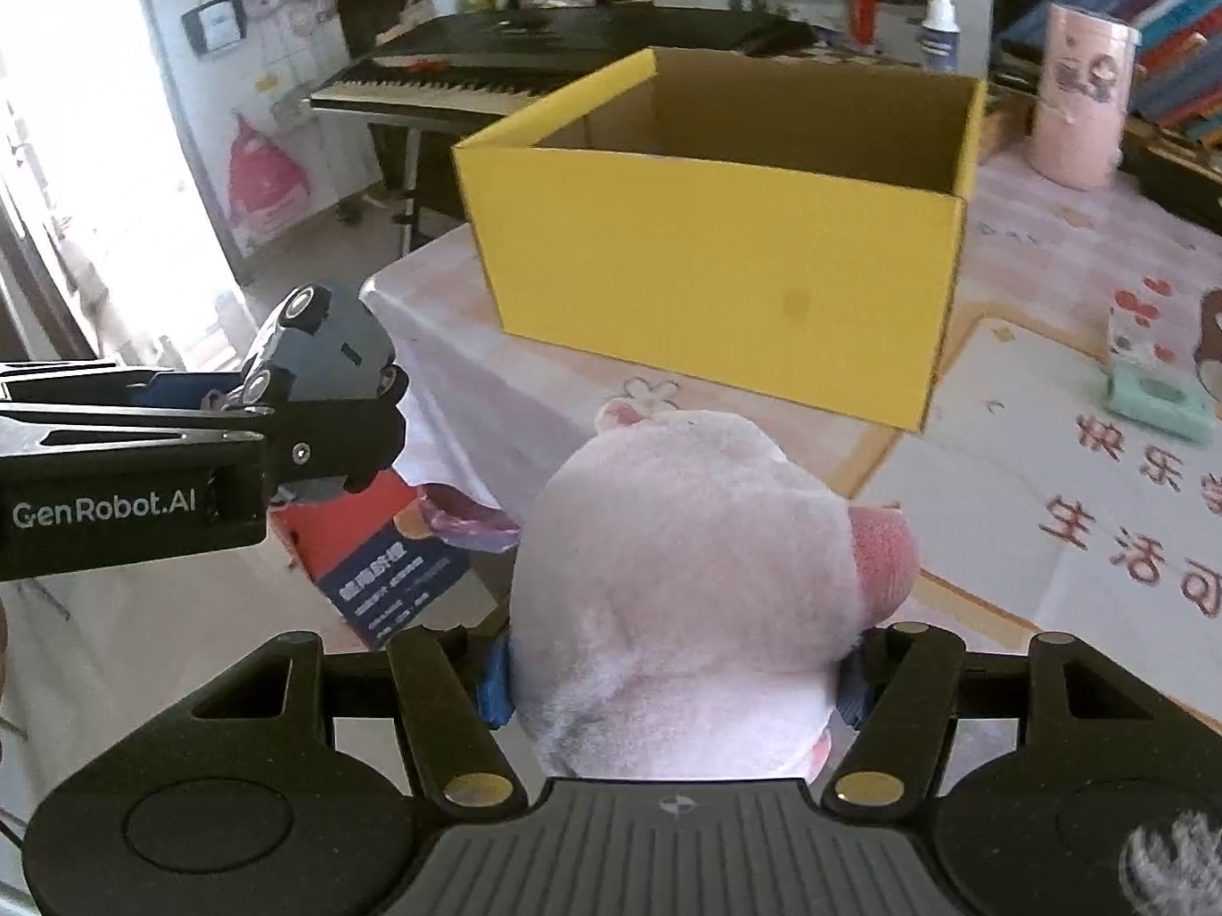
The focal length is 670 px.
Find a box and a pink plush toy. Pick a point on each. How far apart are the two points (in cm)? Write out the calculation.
Box: pixel (716, 265), depth ≈ 27.7 cm
Pink plush toy: pixel (689, 595), depth ≈ 9.4 cm
Gap across the image ≈ 9.7 cm
Depth gap = 27.7 − 9.4 = 18.3 cm
Distance = √(gap across the image² + depth gap²) = √(9.7² + 18.3²) = 20.7 cm
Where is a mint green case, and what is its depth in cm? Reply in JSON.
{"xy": [1157, 399], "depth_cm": 27.0}
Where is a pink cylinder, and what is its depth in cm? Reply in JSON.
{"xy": [1081, 105], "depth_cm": 43.3}
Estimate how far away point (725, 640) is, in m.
0.093
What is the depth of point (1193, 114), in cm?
48.7
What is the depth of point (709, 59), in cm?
40.8
